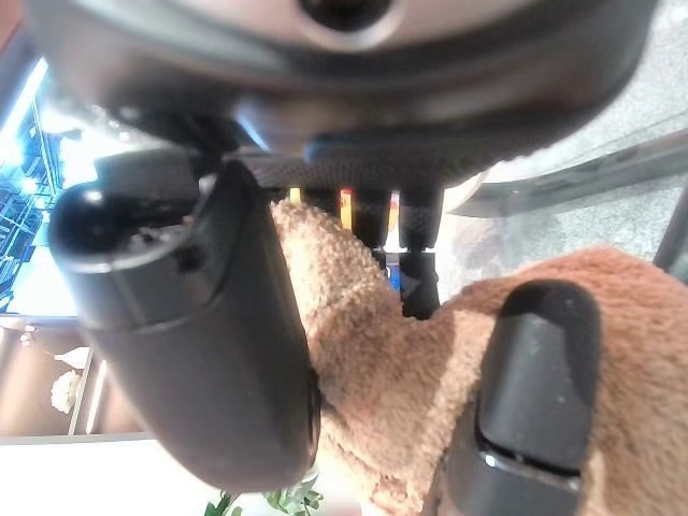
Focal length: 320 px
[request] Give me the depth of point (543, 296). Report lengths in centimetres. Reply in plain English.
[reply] Depth: 6.5 cm.
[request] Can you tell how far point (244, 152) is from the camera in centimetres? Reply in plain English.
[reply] About 6.4 cm.
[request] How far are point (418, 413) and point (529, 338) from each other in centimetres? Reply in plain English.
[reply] About 3.0 cm apart.
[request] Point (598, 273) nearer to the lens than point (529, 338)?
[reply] no
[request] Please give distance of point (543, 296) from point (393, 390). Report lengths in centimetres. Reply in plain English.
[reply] Around 3.8 cm.
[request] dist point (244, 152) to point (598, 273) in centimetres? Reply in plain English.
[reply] Around 9.0 cm.
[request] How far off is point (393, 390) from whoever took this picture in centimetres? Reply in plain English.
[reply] The depth is 7.6 cm.
